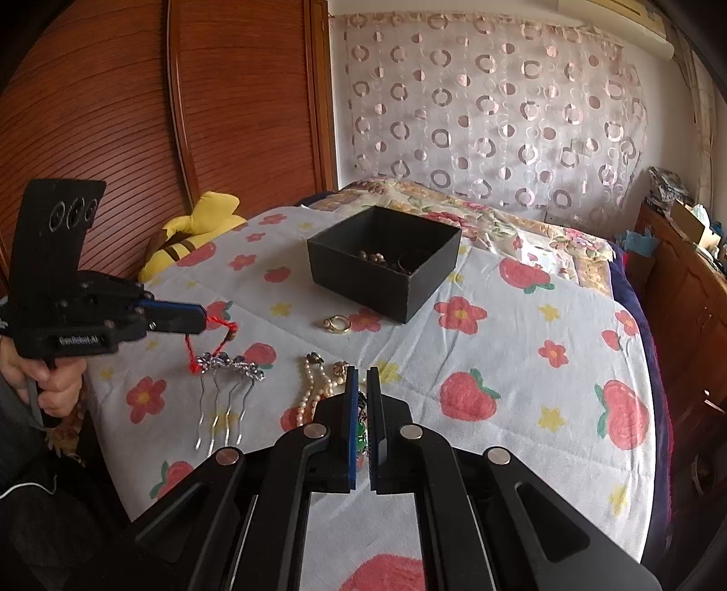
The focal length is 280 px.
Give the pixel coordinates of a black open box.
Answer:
[386, 259]

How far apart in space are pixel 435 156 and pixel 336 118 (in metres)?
0.907

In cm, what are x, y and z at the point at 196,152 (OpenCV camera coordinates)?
(-55.6, -51.8, 71.4)

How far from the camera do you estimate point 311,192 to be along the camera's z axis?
133.5 cm

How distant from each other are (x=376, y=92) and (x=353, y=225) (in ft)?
6.690

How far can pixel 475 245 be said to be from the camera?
922mm

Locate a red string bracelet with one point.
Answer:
(218, 338)

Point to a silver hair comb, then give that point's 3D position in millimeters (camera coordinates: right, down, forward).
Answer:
(227, 395), at (-115, 76, 211)

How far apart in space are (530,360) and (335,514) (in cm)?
21.0

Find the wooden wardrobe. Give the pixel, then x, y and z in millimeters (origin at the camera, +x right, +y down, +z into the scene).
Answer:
(159,113), at (-642, -610, 545)

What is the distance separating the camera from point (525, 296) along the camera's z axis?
0.298 metres

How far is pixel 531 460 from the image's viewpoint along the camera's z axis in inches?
6.06

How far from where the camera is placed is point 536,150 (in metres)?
1.410

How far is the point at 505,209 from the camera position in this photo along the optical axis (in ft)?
5.915

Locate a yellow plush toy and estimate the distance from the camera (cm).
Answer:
(200, 232), 67.2 cm

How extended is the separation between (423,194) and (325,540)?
1.421m

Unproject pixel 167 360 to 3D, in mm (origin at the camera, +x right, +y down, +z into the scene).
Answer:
(-205, 57, 239)

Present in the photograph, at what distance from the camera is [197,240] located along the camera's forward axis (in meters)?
0.667

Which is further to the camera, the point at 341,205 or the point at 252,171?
the point at 341,205

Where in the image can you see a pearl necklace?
(314, 391)

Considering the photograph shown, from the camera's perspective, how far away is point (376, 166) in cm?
209.5

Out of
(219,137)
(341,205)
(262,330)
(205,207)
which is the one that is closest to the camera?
(262,330)

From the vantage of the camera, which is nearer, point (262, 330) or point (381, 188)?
point (262, 330)
